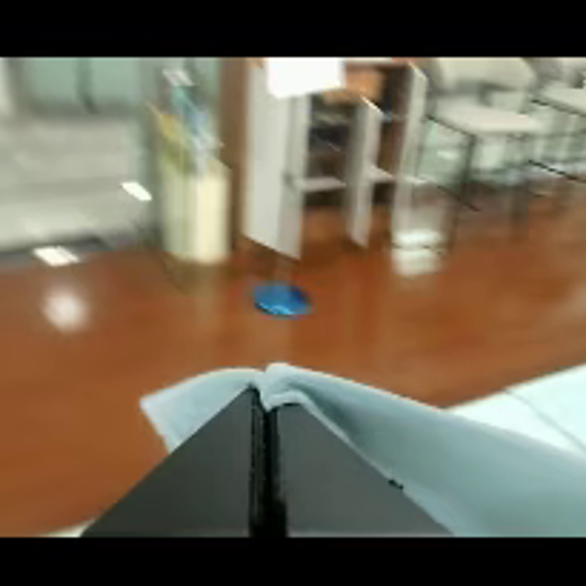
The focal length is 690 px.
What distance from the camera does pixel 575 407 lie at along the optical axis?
1.194 metres

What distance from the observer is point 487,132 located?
3083 millimetres

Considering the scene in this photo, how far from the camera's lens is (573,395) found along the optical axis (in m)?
1.221

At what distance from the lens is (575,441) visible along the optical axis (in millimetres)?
1113

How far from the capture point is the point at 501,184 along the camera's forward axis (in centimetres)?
382.1
